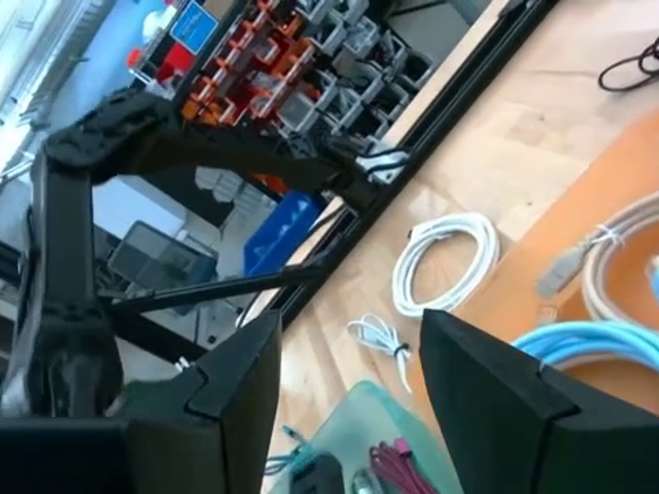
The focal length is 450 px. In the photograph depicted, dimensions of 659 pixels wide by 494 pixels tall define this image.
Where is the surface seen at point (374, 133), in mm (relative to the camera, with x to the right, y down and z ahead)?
(224, -575, 2285)

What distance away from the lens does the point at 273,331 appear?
0.297 feet

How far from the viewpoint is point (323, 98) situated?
2.138 metres

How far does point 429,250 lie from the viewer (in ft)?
1.716

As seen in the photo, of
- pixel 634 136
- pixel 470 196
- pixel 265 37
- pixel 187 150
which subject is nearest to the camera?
pixel 634 136

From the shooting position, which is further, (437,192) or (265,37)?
(265,37)

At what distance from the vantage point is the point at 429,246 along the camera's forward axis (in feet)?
1.724

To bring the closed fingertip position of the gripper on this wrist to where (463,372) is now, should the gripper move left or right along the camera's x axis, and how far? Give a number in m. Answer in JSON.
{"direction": "right", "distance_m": 0.020}

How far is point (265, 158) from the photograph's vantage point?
54.0 centimetres

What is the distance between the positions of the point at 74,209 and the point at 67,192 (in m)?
0.016

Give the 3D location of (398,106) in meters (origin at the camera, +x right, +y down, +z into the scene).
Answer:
(0.346, -0.707, 2.265)

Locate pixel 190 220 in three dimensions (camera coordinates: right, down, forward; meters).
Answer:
(-1.335, -0.256, 4.201)

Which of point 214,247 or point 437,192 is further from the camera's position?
point 214,247

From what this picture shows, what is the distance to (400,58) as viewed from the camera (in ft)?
7.077

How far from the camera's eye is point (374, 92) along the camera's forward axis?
219.6 centimetres

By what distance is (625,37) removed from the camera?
46.4cm

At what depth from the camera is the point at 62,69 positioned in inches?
155.50

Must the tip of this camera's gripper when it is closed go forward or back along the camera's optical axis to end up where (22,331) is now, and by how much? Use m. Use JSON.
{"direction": "forward", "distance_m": 0.171}

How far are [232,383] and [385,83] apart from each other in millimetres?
2303

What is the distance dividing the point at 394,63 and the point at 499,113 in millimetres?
1752

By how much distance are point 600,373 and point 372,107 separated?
6.905 feet

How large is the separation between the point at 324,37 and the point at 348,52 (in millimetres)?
132

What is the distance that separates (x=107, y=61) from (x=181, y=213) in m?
1.553

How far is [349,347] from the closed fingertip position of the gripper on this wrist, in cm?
44.3

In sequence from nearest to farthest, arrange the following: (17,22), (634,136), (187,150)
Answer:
(634,136)
(187,150)
(17,22)

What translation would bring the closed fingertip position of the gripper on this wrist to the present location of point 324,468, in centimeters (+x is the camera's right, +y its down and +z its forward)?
(-0.8, 13.3, 19.6)

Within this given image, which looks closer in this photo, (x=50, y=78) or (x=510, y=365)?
(x=510, y=365)
